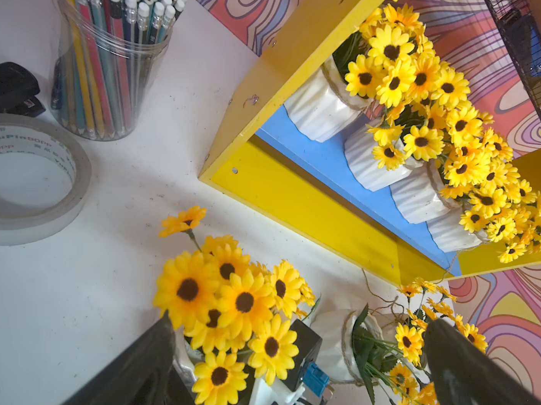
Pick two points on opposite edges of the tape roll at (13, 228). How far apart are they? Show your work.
Actual size ≈ 10.6 cm
Edge pixels: (9, 114), (9, 245)
Apparent size = 245 - 114 = 131 px
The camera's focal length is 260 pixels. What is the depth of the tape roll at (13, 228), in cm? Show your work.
Distance from the camera = focal length × actual size / apparent size = 260 × 10.6 / 131 = 21.0 cm
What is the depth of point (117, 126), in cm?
29.5
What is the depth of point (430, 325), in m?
0.09
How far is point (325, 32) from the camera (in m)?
0.21
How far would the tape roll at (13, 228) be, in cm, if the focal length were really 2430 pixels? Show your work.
Distance from the camera = focal length × actual size / apparent size = 2430 × 10.6 / 131 = 196.6 cm
